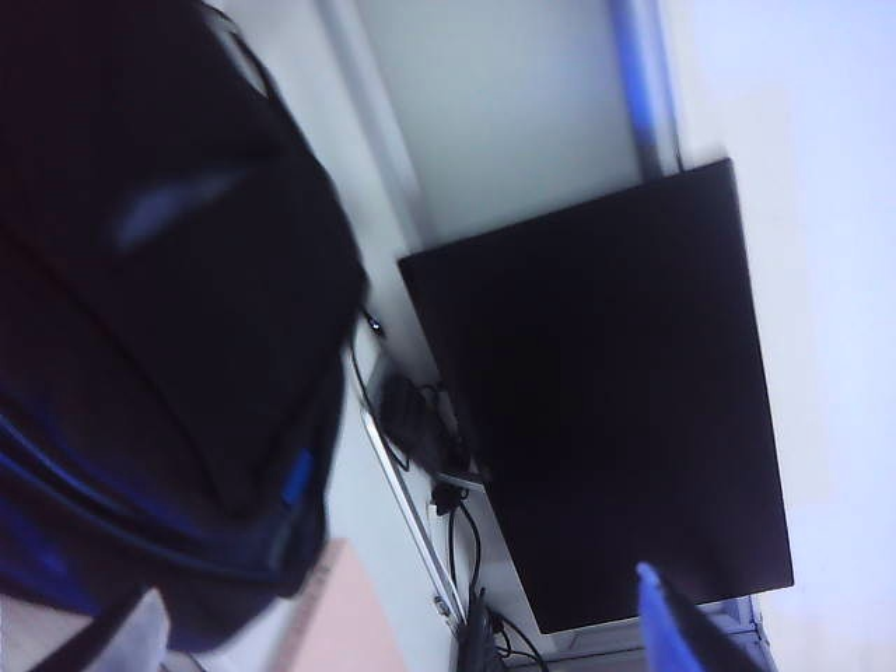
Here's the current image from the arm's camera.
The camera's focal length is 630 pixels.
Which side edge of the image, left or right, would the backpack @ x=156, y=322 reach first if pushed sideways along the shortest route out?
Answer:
left
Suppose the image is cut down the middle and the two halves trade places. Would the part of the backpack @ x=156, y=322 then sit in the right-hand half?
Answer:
yes
